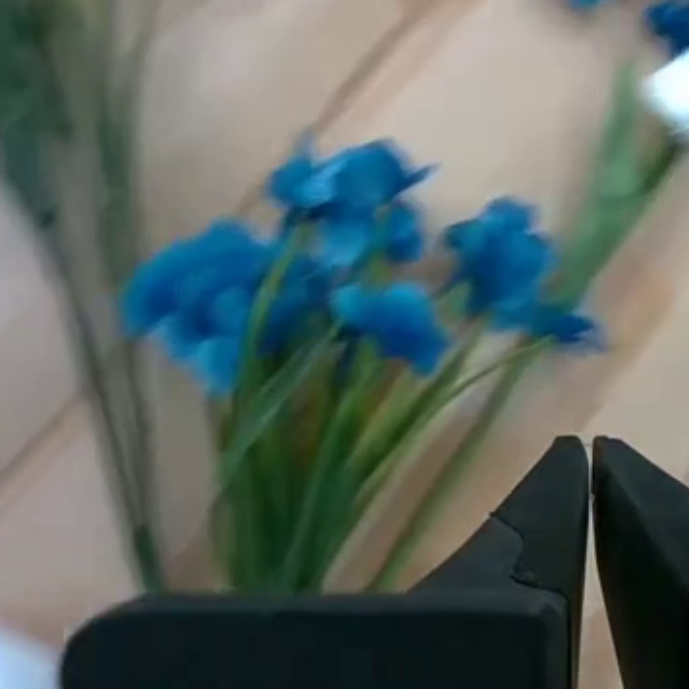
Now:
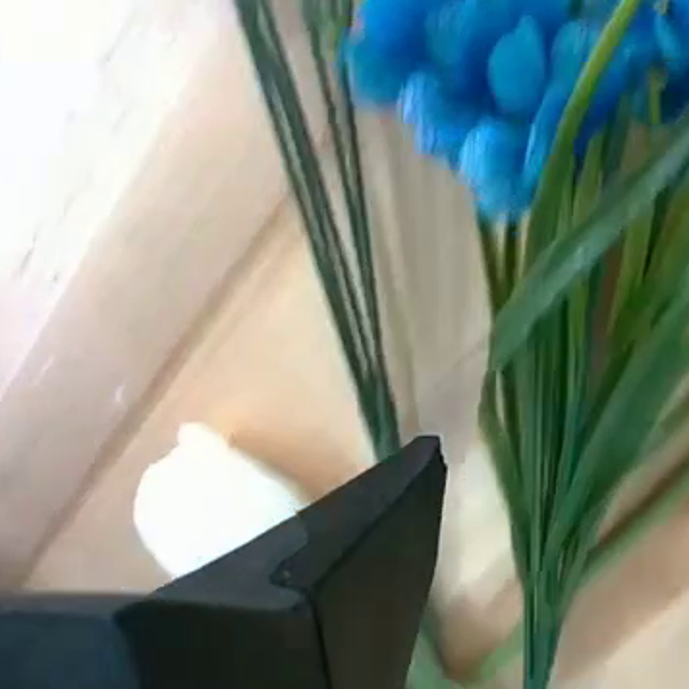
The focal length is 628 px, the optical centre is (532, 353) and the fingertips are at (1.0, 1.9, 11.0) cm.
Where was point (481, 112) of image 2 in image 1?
[208, 333]
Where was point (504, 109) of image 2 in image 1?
[222, 330]
